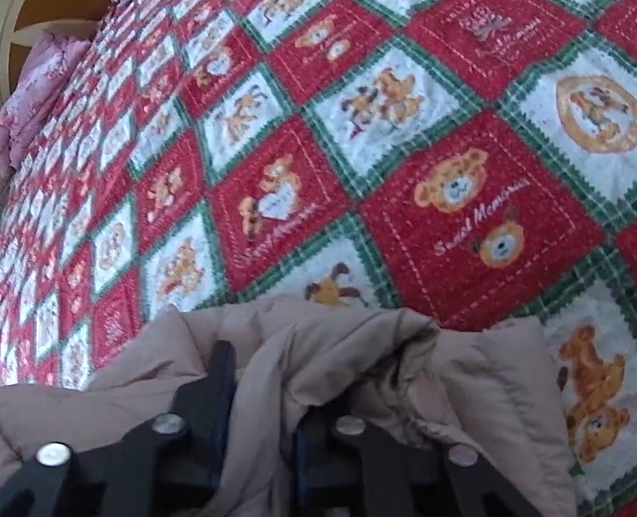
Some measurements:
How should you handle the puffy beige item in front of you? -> Grip a thick fold of it gently and lift slowly so the soft material doesn't snag or tear.
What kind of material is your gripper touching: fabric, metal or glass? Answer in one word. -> Fabric
I want to know how far pixel column 73, row 45 is from the camera. [mm] Return JSON. -> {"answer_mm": 924}
Next: pixel column 382, row 75 or pixel column 545, row 151, which is closer to the camera? Return JSON. -> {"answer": "pixel column 545, row 151"}
Quick one: the quilt at column 478, row 137 or the coat at column 325, row 351, which is farther out from the camera? Return JSON. -> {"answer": "quilt"}
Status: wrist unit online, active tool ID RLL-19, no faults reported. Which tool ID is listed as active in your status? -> The active tool ID is RLL-19.
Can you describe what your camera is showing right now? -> Two black gripper parts are at a puffy beige padded garment or cover lying on a bed with a red, white and green teddy bear patchwork quilt.
Would you say pixel column 79, row 59 is behind pixel column 364, row 203, depth-wise, from the camera's view? Return JSON. -> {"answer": true}
